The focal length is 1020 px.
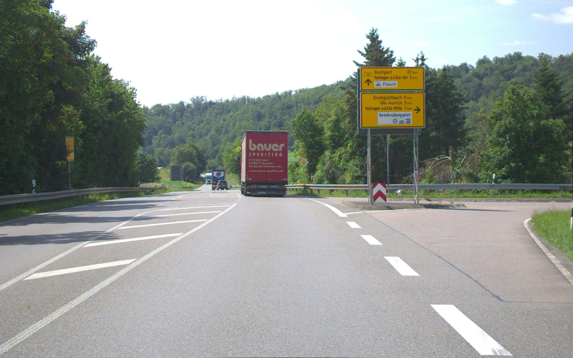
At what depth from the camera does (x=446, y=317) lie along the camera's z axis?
10.2 meters

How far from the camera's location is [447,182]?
198ft

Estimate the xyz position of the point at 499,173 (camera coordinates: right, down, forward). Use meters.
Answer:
(13.81, -0.15, 65.78)

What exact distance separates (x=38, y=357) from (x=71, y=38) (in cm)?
4068

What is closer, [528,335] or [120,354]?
[120,354]

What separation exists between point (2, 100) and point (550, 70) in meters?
48.2

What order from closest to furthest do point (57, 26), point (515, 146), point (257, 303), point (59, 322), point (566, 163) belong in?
point (59, 322)
point (257, 303)
point (57, 26)
point (515, 146)
point (566, 163)

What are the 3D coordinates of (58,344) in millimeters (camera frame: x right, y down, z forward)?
(-1903, 1413, 8586)

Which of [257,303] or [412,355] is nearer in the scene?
[412,355]

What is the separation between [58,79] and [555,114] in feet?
131

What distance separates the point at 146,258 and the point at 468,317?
23.9ft

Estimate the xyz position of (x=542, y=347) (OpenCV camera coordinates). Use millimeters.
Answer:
(2167, 1434, 8589)

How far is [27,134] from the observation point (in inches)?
1763

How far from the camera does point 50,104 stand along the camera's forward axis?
4545 centimetres

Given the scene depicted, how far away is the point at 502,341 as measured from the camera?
29.1 ft

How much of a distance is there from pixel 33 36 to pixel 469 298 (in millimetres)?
32758

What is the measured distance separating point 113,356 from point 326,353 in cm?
169

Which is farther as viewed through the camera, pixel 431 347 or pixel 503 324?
pixel 503 324

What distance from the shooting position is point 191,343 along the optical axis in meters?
8.65

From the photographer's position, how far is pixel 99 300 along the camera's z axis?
11312mm

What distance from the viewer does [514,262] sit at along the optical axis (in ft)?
54.3

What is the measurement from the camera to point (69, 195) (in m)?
46.8

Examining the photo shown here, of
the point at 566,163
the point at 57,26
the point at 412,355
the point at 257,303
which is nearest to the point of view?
the point at 412,355
